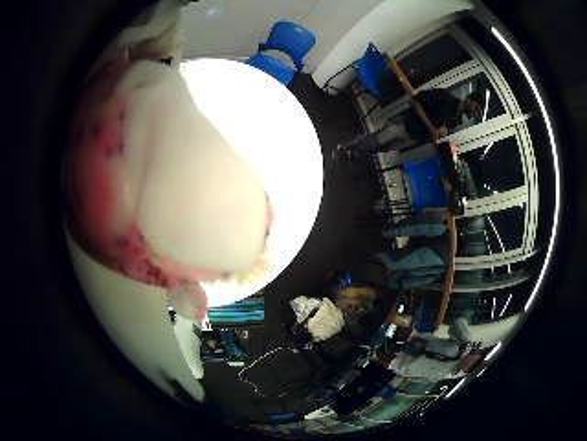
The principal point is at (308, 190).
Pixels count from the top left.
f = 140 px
**Question:** Find the real distance, not the image one, between the point at (336, 85) and the point at (314, 228).
**Answer:** 2.02 m

**Question:** Does the point at (208, 109) lie farther from the camera than the point at (371, 78)?
**Answer:** nope

**Question:** From this vantage point, how far off is the point at (336, 85)?
**Answer:** 1.73 m

**Question:** How far off is the point at (314, 228) from whoever took this picture?
**Answer:** 1.33 m

**Question:** Tell me which of the point at (397, 90) and the point at (296, 190) is more distant from the lens.
**Answer:** the point at (397, 90)

**Question:** Is the point at (316, 272) less than 0.6 m from the camera?
**Answer:** nope

**Question:** Distance between the point at (371, 78) and the point at (316, 272) please
**Answer:** 2.02 m

